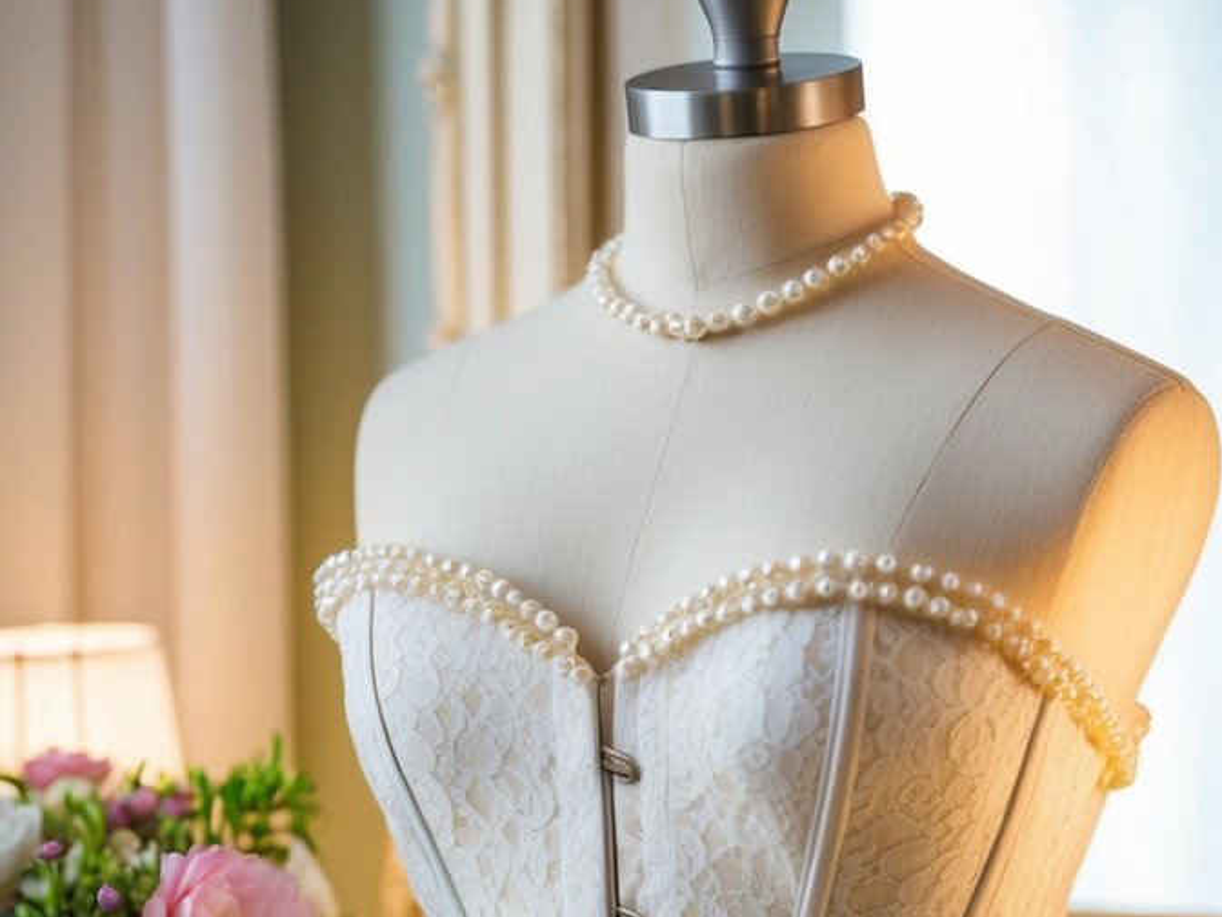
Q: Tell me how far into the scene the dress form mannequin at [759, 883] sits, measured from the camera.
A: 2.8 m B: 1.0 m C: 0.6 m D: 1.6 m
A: D
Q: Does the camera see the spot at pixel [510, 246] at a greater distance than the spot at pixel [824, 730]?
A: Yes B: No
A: A
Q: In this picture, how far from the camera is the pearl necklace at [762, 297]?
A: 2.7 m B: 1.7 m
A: B
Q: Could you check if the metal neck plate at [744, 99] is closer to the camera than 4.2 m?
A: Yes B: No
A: A
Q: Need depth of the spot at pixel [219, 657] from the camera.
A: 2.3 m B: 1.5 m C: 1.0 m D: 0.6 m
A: A
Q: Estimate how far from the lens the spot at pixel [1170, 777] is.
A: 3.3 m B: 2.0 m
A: B
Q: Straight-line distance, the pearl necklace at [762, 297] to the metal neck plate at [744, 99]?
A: 0.1 m
